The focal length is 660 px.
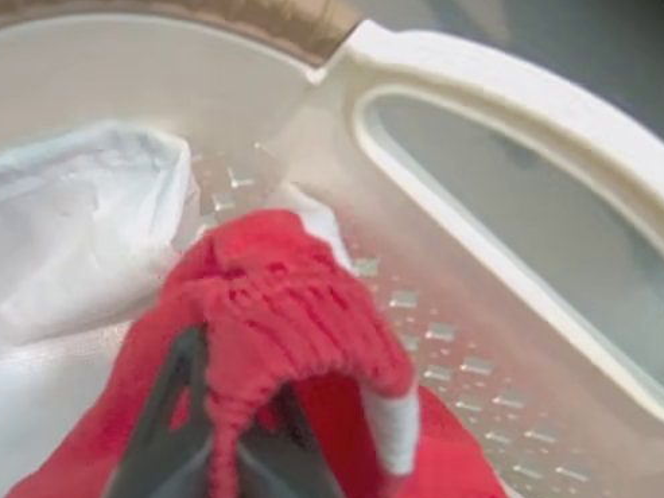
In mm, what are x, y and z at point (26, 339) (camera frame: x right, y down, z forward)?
(-81, 24, 163)

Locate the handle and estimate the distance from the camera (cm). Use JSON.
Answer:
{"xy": [594, 144], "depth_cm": 11.1}

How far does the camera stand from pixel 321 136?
13.4cm

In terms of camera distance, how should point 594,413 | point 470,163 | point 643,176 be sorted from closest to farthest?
1. point 643,176
2. point 594,413
3. point 470,163

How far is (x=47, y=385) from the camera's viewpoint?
16.9cm

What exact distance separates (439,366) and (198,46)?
0.323ft

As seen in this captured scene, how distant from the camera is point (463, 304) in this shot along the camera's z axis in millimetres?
153

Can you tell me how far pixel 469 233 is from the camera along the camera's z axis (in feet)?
0.46

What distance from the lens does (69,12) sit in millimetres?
109

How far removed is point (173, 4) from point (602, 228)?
288 millimetres

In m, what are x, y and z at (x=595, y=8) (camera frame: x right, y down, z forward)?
(0.137, -0.126, 0.388)

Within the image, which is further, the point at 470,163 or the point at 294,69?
the point at 470,163

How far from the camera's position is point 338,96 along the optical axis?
126 mm

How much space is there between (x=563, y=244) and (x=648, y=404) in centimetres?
20.4

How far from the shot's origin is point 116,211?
0.14 m

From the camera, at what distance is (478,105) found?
117 millimetres

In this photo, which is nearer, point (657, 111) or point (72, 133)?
point (72, 133)
